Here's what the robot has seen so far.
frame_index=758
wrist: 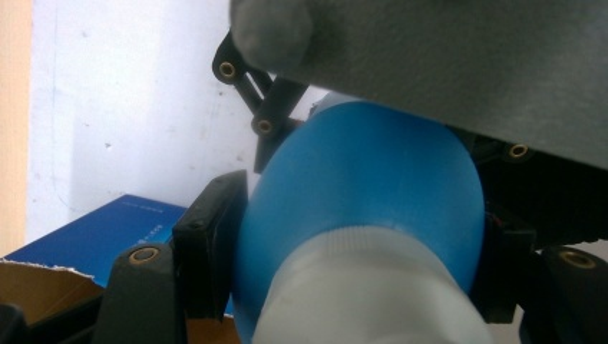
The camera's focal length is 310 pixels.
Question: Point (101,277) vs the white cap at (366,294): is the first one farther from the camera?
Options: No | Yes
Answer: Yes

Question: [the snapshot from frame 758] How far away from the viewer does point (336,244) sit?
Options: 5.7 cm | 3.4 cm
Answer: 5.7 cm

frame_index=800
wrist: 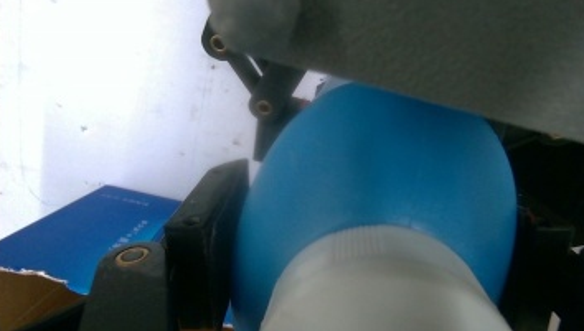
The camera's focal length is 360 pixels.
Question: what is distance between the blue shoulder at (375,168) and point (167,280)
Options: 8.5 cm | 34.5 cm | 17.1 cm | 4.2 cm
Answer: 4.2 cm

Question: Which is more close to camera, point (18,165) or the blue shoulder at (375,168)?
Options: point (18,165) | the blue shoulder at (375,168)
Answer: the blue shoulder at (375,168)

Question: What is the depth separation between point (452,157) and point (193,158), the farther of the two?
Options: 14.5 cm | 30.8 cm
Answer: 30.8 cm

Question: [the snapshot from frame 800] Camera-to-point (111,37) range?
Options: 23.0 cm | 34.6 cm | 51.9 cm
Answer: 34.6 cm

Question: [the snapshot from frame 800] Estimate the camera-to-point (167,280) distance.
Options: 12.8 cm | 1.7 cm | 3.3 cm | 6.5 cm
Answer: 6.5 cm

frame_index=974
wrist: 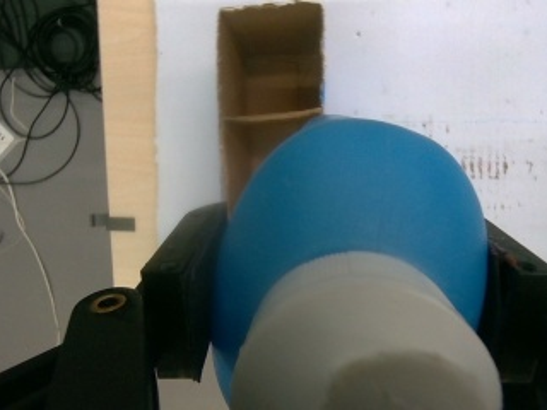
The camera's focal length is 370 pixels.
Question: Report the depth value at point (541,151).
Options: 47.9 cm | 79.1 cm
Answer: 47.9 cm

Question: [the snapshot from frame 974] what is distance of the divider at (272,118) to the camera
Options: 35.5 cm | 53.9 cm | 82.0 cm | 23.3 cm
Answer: 35.5 cm

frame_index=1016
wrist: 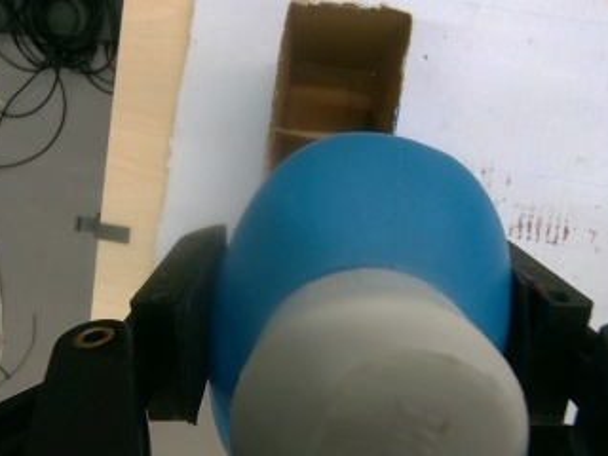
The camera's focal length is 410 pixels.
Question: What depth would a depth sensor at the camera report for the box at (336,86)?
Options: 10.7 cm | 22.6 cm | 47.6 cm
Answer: 47.6 cm

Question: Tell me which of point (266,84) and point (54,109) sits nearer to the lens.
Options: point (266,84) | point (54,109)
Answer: point (266,84)

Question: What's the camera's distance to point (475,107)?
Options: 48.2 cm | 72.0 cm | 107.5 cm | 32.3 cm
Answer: 48.2 cm

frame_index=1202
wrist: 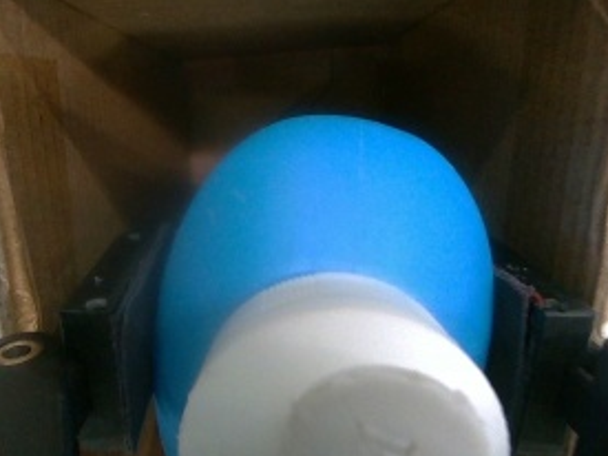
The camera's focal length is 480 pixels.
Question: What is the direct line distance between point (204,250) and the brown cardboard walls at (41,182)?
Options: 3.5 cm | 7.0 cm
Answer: 3.5 cm

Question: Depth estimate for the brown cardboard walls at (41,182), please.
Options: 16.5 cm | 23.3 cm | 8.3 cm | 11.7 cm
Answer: 8.3 cm

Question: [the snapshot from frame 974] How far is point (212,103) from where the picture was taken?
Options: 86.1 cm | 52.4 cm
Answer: 52.4 cm

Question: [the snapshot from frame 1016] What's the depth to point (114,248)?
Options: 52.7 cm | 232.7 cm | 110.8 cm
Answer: 52.7 cm

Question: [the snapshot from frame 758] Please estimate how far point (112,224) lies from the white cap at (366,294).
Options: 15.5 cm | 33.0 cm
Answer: 33.0 cm

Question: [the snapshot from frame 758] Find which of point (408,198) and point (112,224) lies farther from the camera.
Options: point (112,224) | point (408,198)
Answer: point (112,224)

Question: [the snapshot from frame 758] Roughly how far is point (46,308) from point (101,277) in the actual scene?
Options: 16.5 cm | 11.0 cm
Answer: 11.0 cm

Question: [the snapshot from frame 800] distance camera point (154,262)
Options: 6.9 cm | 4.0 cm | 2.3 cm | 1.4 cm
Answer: 6.9 cm

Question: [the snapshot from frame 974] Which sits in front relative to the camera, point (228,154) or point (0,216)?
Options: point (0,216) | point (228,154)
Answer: point (228,154)

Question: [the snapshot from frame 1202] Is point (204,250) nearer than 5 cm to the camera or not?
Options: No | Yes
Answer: No

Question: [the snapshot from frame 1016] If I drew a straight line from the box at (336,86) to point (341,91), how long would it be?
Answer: 0.8 cm

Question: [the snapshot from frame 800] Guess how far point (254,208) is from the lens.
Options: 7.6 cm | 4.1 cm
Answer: 7.6 cm

